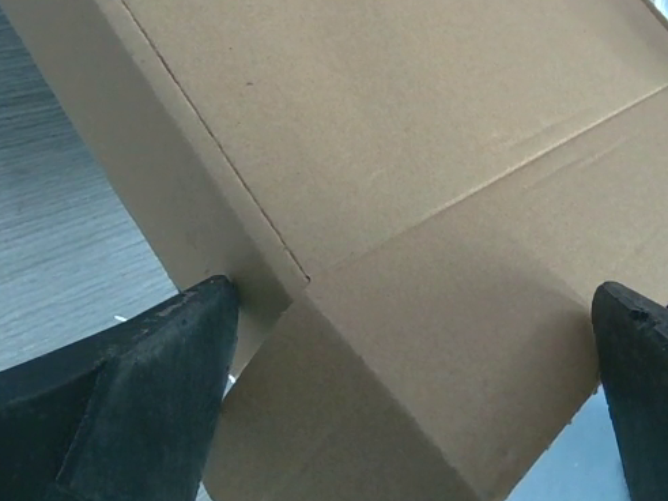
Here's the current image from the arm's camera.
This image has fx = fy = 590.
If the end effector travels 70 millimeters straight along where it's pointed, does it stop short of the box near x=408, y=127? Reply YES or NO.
NO
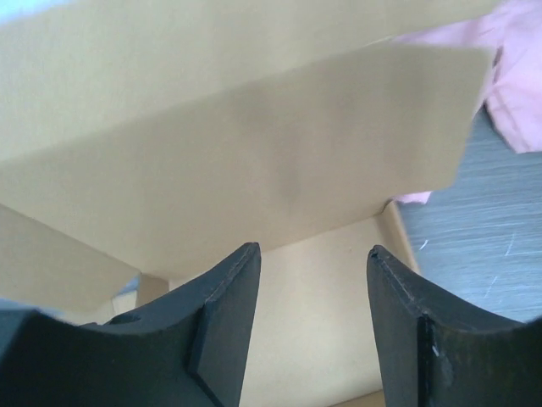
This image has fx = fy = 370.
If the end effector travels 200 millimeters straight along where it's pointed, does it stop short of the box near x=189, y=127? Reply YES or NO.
NO
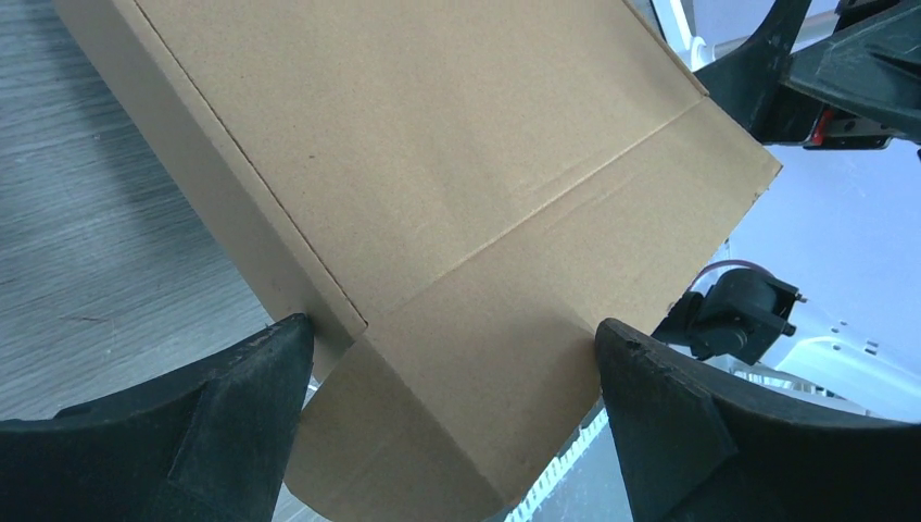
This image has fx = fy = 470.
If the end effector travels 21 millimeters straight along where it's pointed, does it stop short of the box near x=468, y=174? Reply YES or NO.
YES
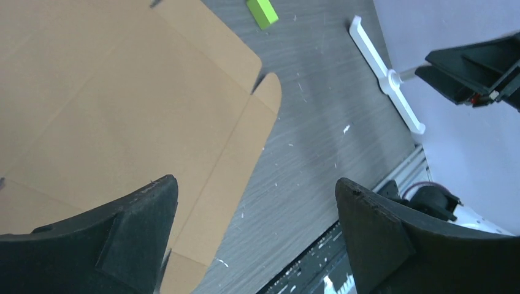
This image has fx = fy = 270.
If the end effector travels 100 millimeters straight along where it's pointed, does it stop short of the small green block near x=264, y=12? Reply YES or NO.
YES
